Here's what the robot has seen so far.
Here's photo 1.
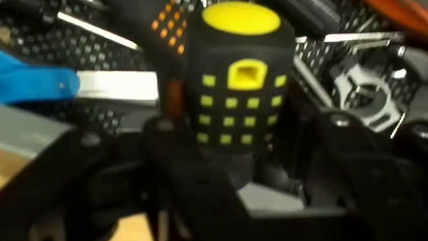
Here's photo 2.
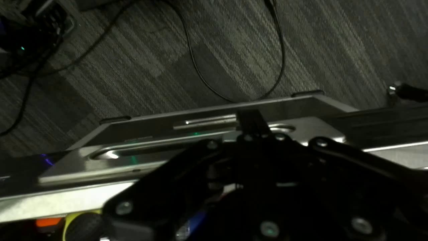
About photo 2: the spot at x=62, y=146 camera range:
111.3 cm
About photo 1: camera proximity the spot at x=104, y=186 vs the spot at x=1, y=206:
The spot at x=1, y=206
